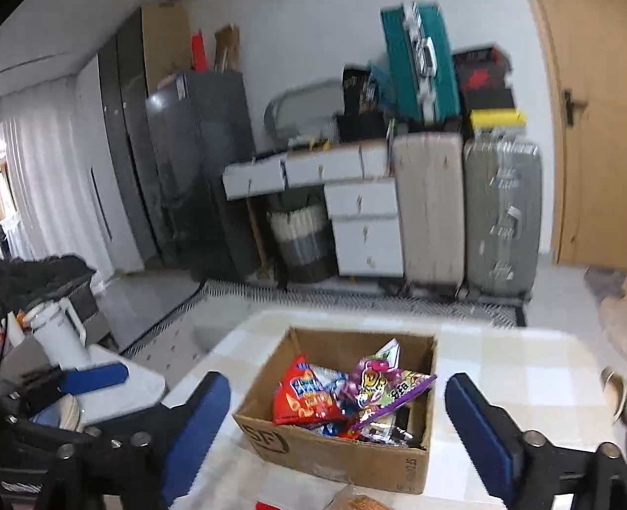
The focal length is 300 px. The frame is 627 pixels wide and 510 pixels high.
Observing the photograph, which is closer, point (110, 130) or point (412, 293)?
point (412, 293)

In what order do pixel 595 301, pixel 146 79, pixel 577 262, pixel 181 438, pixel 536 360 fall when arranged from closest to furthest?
pixel 181 438, pixel 536 360, pixel 595 301, pixel 577 262, pixel 146 79

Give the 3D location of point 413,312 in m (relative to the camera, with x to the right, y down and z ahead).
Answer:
(0.570, 0.321, 1.634)

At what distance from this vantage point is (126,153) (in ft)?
8.433

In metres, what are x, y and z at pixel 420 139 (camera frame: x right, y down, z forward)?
(0.550, -0.632, 1.460)

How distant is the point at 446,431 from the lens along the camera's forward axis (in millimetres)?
327

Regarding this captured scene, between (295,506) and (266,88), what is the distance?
2.718m

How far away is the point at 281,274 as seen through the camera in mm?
2347

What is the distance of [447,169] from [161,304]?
248.1cm

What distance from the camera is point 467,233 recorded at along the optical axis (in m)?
1.525

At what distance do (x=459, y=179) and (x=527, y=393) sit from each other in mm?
1330

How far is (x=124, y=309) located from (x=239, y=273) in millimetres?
1342

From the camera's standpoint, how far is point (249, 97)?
2.420m

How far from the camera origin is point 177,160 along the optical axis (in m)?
2.284

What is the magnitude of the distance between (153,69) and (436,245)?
9.011ft

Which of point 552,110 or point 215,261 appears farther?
point 215,261

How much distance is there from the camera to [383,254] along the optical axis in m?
1.859

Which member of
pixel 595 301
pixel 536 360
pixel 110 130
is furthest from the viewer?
pixel 110 130

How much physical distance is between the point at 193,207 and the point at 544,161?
2.706 metres

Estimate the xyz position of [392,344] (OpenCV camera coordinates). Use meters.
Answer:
(0.090, 0.102, 0.328)

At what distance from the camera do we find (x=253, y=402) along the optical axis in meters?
0.330

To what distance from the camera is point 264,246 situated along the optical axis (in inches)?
96.59

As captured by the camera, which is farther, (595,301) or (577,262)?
(577,262)
